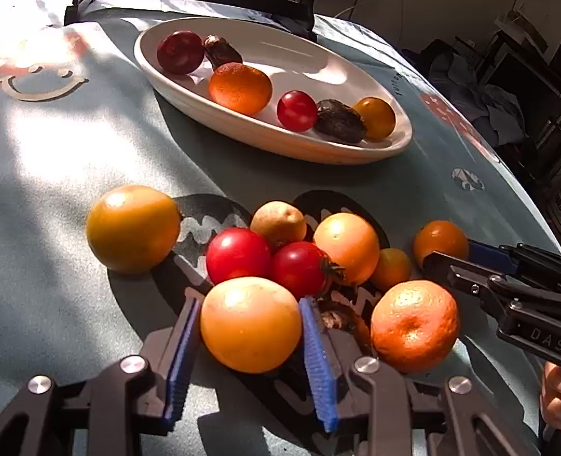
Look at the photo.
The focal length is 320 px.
Operator: If I drew a straight line from the white oval plate at (397, 144) to the bumpy mandarin at (415, 326), how long would it be? In centimeters, please. Format: JSON
Robot: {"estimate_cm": 15.1}
Operator: Using depth, how far is the yellow orange at (133, 228) from the spot at (464, 50)? In centimeters, please. Format: JSON
Robot: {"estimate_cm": 164.4}
Operator: Please report the distance between the lens and the spot at (295, 97). In centimeters, please. Format: JSON
Robot: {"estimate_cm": 21.7}
Operator: Straight-line distance, the spot at (162, 48) to the pale orange at (251, 324)? In centimeters, please. Format: JSON
Robot: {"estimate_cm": 22.7}
Operator: Compute the norm of the vector from the spot at (295, 97) to the spot at (11, 31). In centimeters, please. Format: JSON
Robot: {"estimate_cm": 34.0}
Operator: The white oval plate at (397, 144) is how far from the camera? In centimeters, please. Format: JSON
Robot: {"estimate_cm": 23.2}
Operator: Which is further into the scene, the bumpy mandarin at (415, 326) or the spot at (401, 175)? Format: JSON
Robot: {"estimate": "spot at (401, 175)"}
